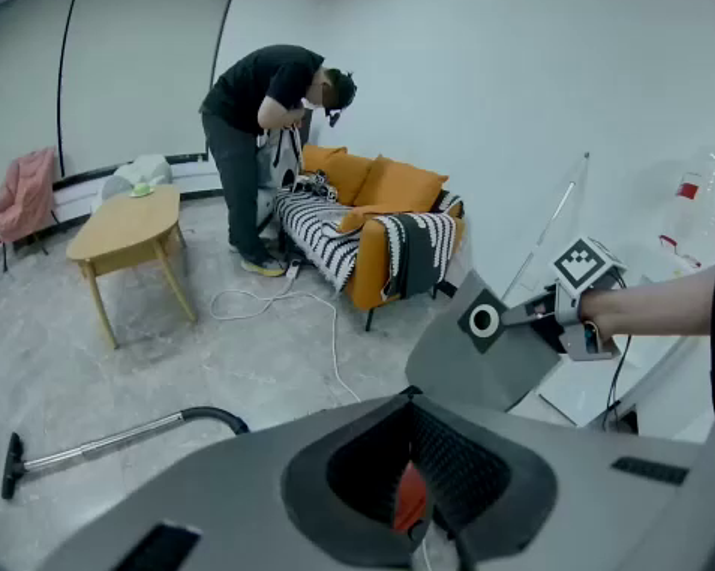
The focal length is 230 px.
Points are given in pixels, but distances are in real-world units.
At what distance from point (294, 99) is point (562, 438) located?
1165mm

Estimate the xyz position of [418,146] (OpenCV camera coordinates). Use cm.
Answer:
(37.5, -93.7, 133.3)

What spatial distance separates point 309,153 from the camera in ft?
5.986

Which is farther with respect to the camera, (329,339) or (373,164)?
(373,164)

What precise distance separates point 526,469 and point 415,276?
0.957 metres

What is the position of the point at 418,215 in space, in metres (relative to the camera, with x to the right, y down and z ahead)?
(0.259, -0.309, 0.932)

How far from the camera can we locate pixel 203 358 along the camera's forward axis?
34.13 inches

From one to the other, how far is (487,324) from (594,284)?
19.9 centimetres

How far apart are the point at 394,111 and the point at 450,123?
0.496 metres

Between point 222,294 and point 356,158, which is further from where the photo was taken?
point 356,158

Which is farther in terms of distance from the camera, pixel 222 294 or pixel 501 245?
pixel 222 294

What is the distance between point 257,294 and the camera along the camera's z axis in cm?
123.6

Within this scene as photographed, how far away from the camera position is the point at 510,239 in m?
1.032

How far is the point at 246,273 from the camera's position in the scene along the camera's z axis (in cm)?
138.1

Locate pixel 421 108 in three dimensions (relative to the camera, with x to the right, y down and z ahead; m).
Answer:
(0.372, -1.173, 1.229)

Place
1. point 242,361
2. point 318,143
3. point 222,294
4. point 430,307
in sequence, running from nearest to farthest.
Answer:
point 242,361, point 222,294, point 430,307, point 318,143

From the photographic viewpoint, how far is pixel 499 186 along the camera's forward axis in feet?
3.283

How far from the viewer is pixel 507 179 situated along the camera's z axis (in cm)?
95.8

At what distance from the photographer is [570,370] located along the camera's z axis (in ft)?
2.221

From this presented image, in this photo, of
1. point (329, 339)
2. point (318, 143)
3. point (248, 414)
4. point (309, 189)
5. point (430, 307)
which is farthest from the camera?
point (318, 143)

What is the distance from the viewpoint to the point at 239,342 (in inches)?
38.02

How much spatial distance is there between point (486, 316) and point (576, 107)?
1.171 m

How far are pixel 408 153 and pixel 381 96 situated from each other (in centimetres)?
57.4
